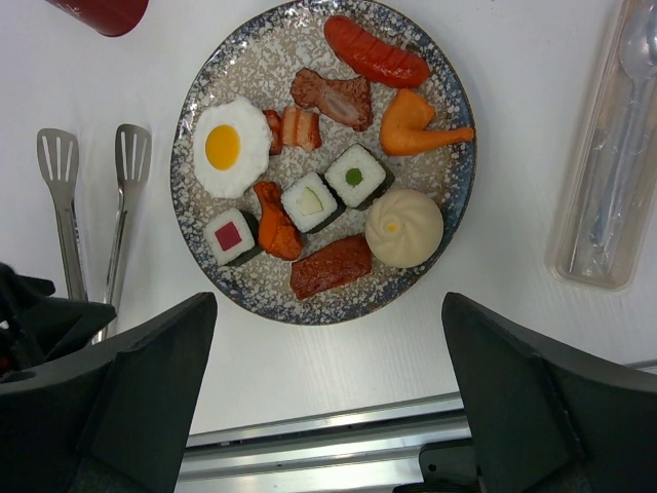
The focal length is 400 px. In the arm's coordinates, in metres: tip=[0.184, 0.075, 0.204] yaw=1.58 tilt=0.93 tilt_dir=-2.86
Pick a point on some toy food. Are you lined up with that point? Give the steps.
Toy food: pixel (227, 149)
Where the gripper would land if it went straight down: (406, 276)
Gap right in the image: about -0.152 m
Gap up in the image: about 0.110 m
Image right, in the arm's axes = (cos(yaw), sin(yaw)) = (cos(1.58), sin(1.58)) = (-0.009, 1.000)
Image up, in the arm's axes = (-sin(yaw), cos(yaw)) = (-1.000, -0.009)
Move = gap right * image right + gap up * image up = -0.152 * (-0.009, 1.000) + 0.110 * (-1.000, -0.009) = (-0.109, -0.153) m
Goal = tip + move = (0.184, 0.075) + (-0.109, -0.153) = (0.075, -0.078) m
Length of the move = sqrt((-0.109)^2 + (-0.153)^2) = 0.188 m
Lined up (within 0.02 m)? 0.188 >= 0.02, so no
